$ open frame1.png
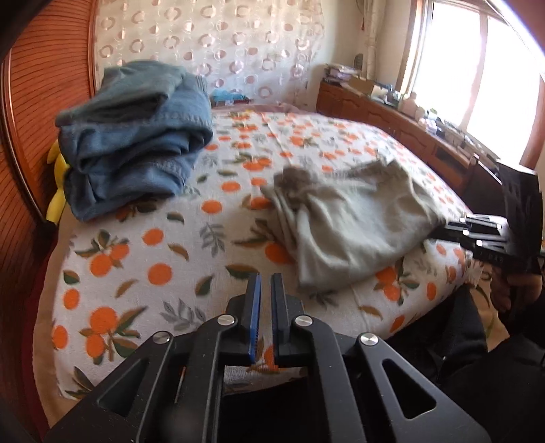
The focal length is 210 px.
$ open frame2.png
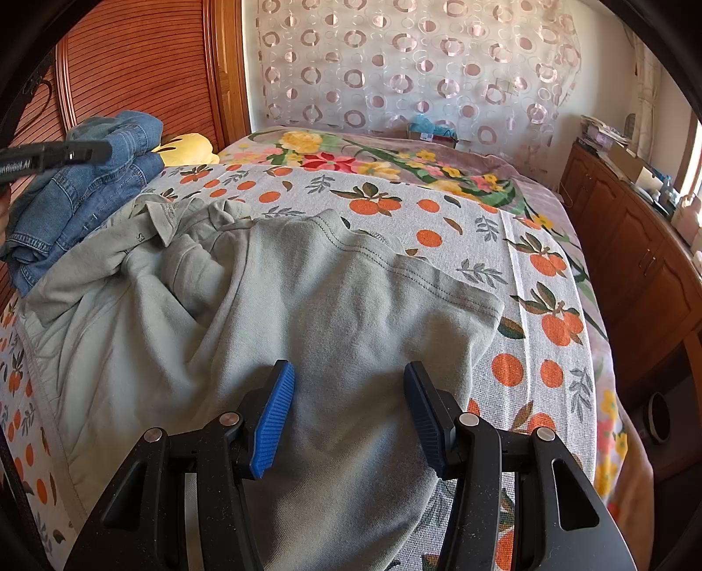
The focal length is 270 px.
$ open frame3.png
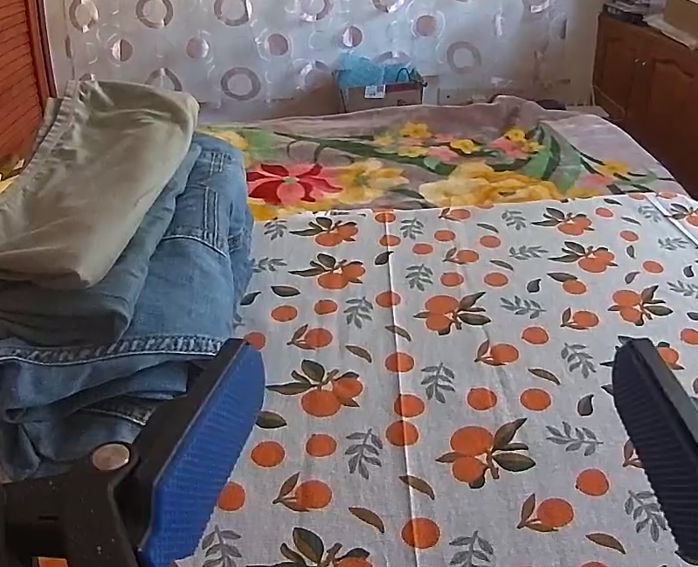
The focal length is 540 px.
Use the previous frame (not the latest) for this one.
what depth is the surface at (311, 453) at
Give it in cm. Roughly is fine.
approximately 10 cm

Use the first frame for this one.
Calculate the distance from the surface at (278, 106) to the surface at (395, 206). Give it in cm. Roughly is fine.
approximately 145 cm

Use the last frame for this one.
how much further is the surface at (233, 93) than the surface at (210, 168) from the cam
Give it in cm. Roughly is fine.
approximately 165 cm

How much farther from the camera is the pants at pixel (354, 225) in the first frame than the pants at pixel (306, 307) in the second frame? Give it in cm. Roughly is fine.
2 cm

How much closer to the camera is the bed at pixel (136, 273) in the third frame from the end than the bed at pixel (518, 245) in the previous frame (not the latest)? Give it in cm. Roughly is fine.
7 cm

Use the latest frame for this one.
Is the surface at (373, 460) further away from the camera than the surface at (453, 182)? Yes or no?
no

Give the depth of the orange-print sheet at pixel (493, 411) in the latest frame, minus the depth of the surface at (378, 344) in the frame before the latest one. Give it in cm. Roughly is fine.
22 cm

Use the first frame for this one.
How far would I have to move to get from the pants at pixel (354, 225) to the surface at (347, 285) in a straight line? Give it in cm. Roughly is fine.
approximately 5 cm

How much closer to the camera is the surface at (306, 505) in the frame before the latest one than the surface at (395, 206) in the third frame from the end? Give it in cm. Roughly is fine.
10 cm

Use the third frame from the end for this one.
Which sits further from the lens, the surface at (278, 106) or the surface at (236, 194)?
the surface at (278, 106)

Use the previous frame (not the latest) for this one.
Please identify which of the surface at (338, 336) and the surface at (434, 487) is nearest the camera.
the surface at (434, 487)

